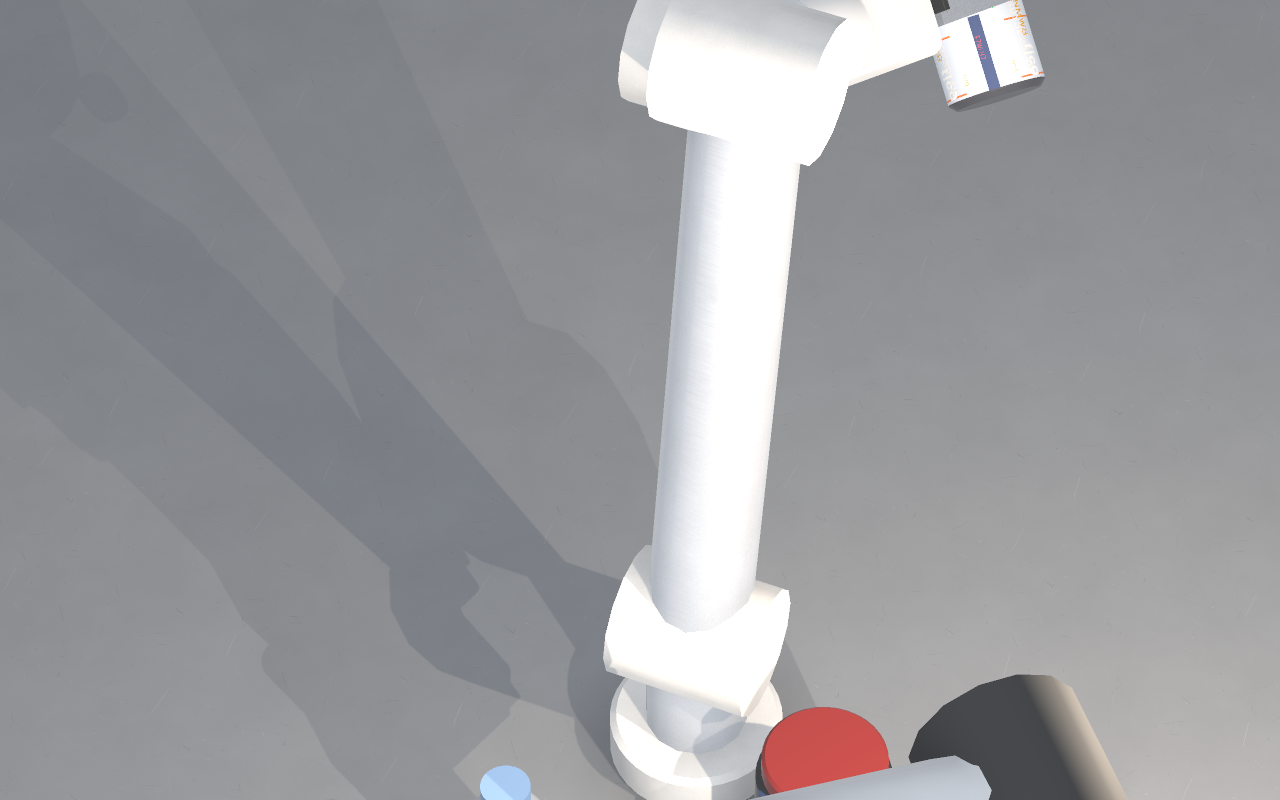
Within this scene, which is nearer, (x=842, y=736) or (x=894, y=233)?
(x=842, y=736)

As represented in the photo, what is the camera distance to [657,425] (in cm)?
274.9

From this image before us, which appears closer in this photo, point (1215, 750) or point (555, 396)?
point (1215, 750)

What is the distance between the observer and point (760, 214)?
224.1cm

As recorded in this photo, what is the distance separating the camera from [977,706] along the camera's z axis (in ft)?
6.207

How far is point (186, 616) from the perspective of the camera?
264.4 cm

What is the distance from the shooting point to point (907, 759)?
8.423 feet

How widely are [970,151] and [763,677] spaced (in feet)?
1.880

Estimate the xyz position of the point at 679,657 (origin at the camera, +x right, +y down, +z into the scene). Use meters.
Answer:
(0.024, 0.154, 2.448)

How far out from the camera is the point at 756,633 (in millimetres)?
2436

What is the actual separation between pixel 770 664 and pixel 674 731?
0.075m

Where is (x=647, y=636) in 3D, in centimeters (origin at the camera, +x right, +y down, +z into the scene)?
(0.4, 14.2, 245.3)

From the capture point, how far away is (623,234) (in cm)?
286.5

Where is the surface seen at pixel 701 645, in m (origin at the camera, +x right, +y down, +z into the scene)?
(0.037, 0.147, 2.443)

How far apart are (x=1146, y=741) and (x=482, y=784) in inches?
17.36

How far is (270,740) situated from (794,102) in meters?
0.638

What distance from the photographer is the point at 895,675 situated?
102.78 inches

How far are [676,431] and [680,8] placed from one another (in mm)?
283

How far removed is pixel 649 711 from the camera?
252.8 cm

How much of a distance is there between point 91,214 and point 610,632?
0.621 metres
